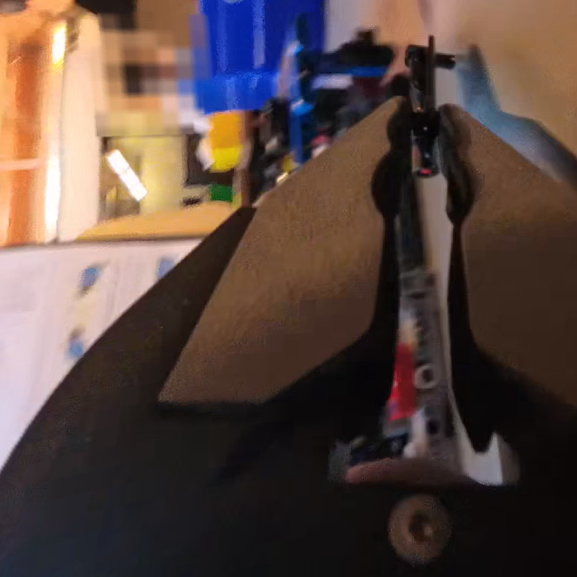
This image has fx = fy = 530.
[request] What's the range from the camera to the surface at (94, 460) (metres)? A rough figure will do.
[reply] It's about 0.07 m away.
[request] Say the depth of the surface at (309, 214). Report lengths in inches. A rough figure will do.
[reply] Estimated at 4 in.
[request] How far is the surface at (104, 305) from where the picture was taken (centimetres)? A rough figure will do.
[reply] I'd say 70 cm.
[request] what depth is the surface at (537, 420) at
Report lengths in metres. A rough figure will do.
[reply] It's 0.07 m away.
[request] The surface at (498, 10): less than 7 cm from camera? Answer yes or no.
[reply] no
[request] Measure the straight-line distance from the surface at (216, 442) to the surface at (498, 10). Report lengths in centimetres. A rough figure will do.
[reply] Straight line: 13 cm.
